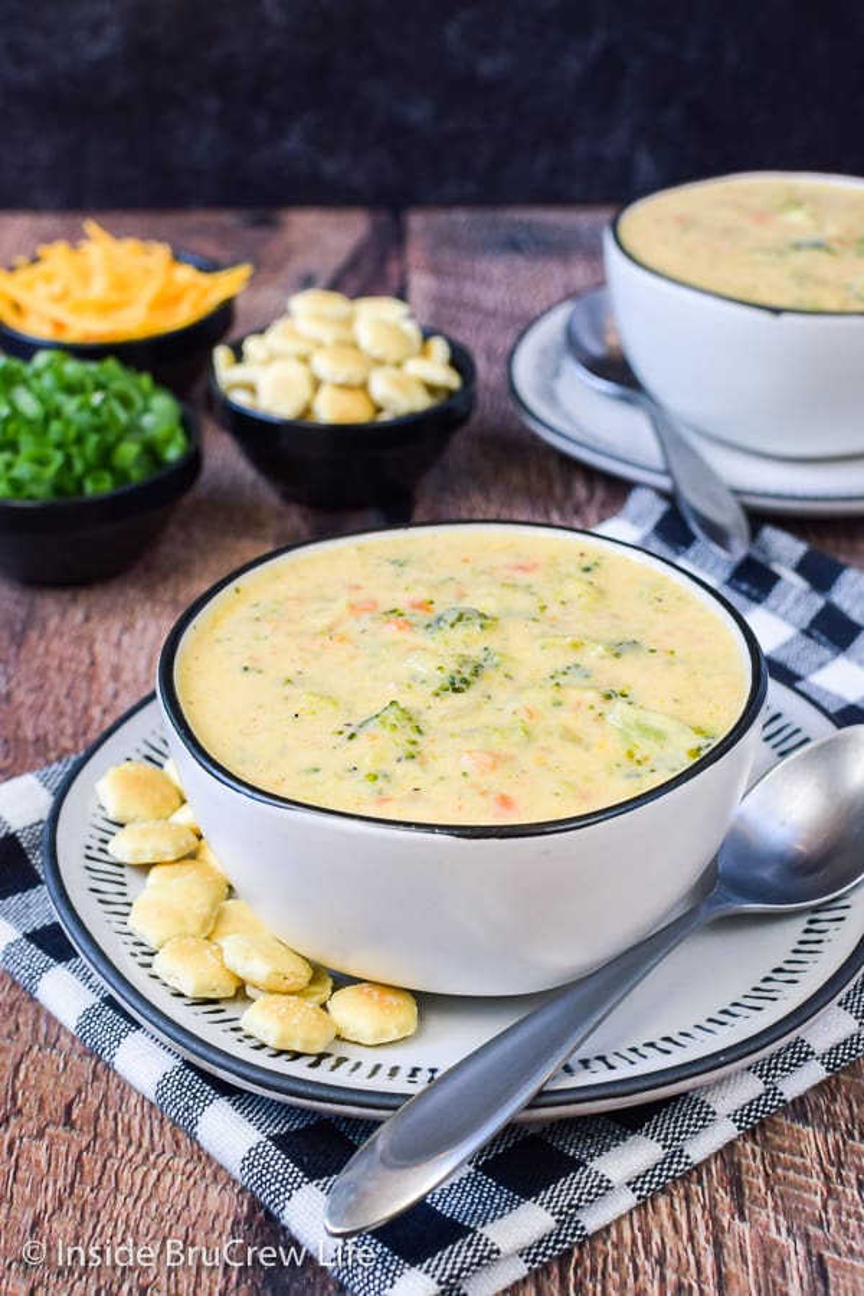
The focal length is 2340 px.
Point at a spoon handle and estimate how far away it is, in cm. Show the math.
Position in the image: (486, 1090)
Endpoints: (327, 1226), (716, 892)
Apparent size = sqrt((716 - 327)^2 + (1226 - 892)^2) = 513 px
Real size: about 10.5 cm
Distance = focal length * real size / apparent size = 2340 * 10.5 / 513 = 47.9 cm
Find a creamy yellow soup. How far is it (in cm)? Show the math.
Position in the image: (461, 677)
Endpoints: (176, 677), (746, 677)
Apparent size = 746 - 176 = 570 px
Real size: about 13.3 cm
Distance = focal length * real size / apparent size = 2340 * 13.3 / 570 = 54.6 cm
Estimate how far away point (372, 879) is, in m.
0.49
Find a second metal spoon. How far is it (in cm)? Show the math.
Position in the image: (671, 438)
Endpoints: (576, 303), (743, 553)
Apparent size = sqrt((743 - 576)^2 + (553 - 303)^2) = 301 px
Real size: about 10.0 cm
Distance = focal length * real size / apparent size = 2340 * 10.0 / 301 = 77.7 cm
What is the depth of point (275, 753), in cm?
51.8
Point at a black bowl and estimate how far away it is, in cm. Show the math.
Position in the image: (346, 447)
Endpoints: (245, 452), (464, 421)
Apparent size = sqrt((464 - 245)^2 + (452 - 421)^2) = 221 px
Real size: about 7.4 cm
Distance = focal length * real size / apparent size = 2340 * 7.4 / 221 = 78.4 cm
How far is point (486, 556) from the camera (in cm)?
60.4
